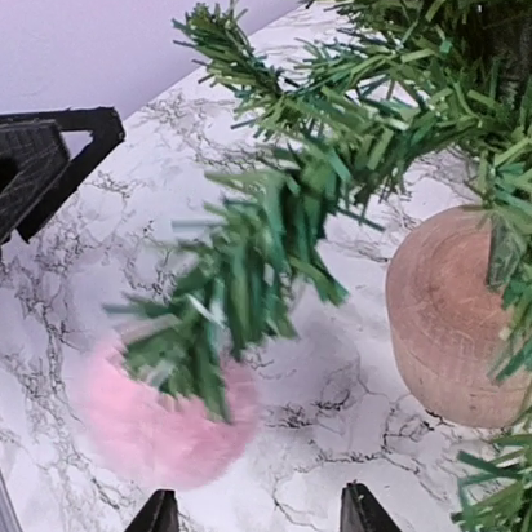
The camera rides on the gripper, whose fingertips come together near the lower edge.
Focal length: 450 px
the pink pom-pom at 158,442 horizontal side vs hand ... left
axial distance tip to the pink pom-pom at 158,442 ... 12.6 centimeters
